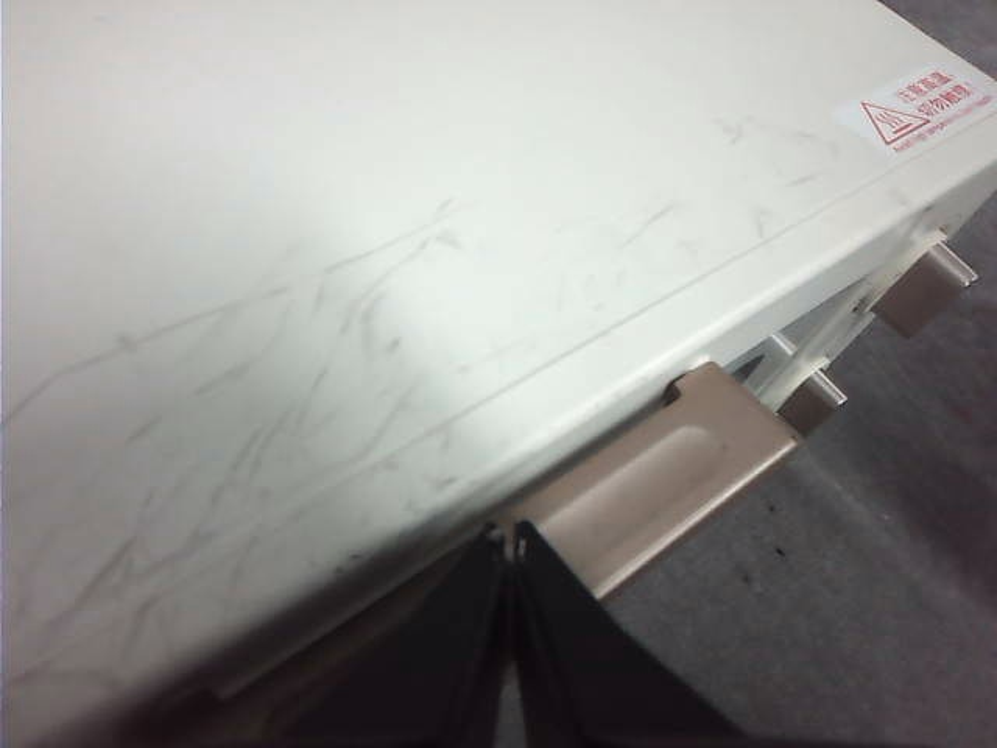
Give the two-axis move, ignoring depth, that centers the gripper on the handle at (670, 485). Right by 3.3 cm, up by 0.0 cm.
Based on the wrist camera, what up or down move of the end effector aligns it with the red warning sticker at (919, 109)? Up by 7.2 cm.
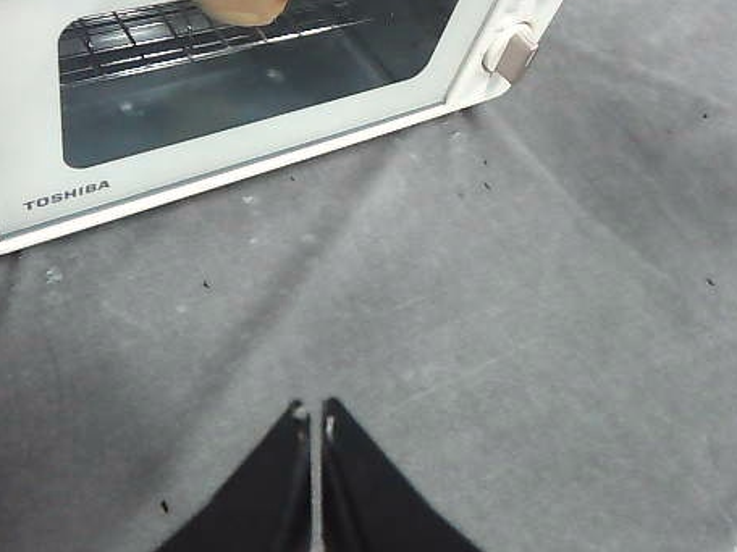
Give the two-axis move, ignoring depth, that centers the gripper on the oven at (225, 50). Left by 6.0 cm, up by 2.4 cm.
